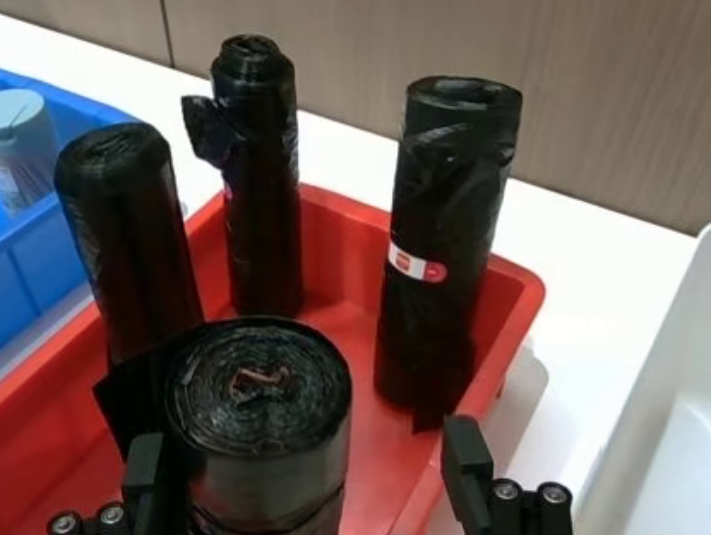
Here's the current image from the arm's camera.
Q1. How far does the spot at (199, 36) sit from the spot at (256, 98) (cm)? Return JSON.
A1. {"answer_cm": 32}

Q2. Pick the nearer of the spot at (502, 252) and the spot at (36, 369). Return JSON.
A2. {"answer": "spot at (36, 369)"}

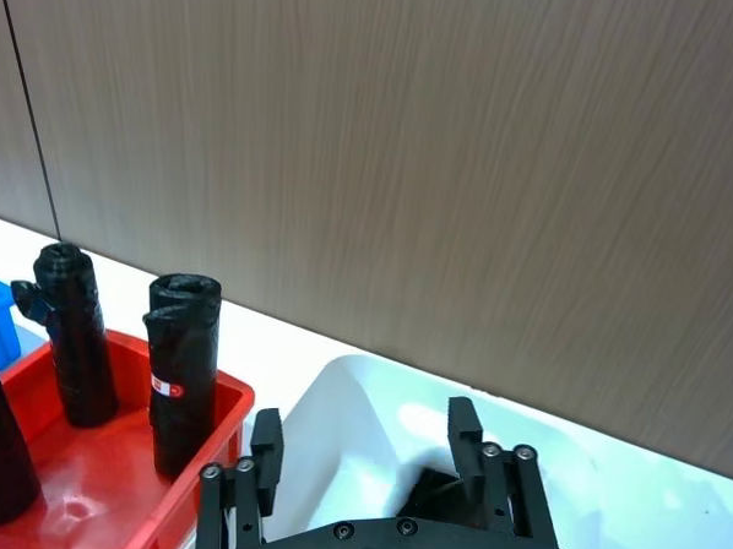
Q3. How far does the spot at (266, 264) sit from the spot at (231, 80) (cm)? Return JSON.
A3. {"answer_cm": 19}

Q4. Pick the nearer of the spot at (186, 193) and the spot at (347, 71). Return JSON.
A4. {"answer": "spot at (347, 71)"}

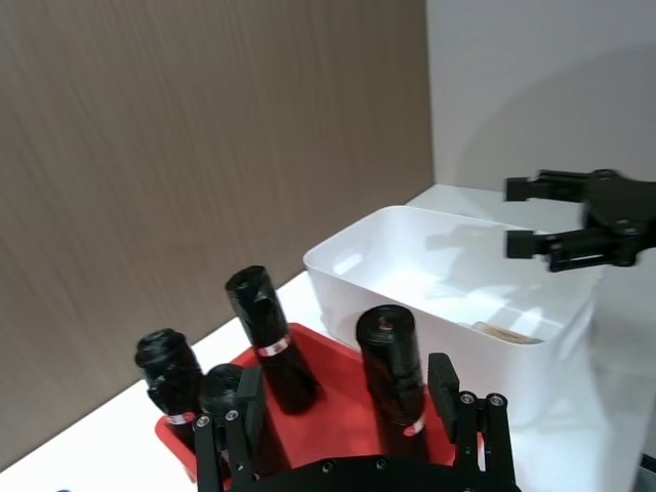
Q5. How far does the spot at (397, 155) sit from the spot at (122, 268) (cm)? Return JSON.
A5. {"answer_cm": 56}

Q6. Pick the nearer of the spot at (122, 268) and the spot at (397, 155). Return JSON.
A6. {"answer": "spot at (122, 268)"}

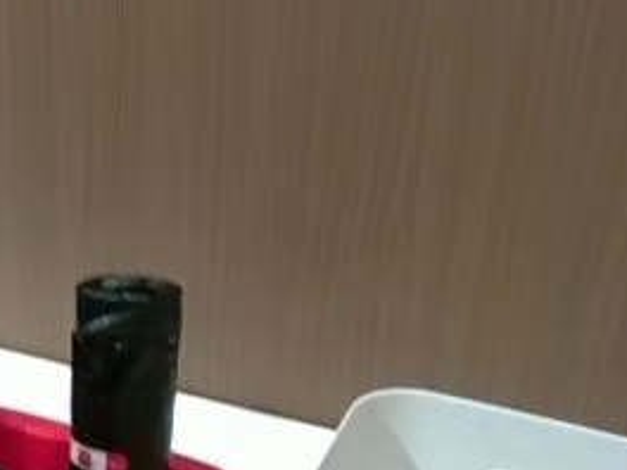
Q7. How far does the spot at (108, 138) sit from the spot at (428, 202) (cm)? Return JSON.
A7. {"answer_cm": 20}

Q8. Pick the nearer of the spot at (578, 67) and the spot at (108, 138). Return JSON.
A8. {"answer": "spot at (578, 67)"}

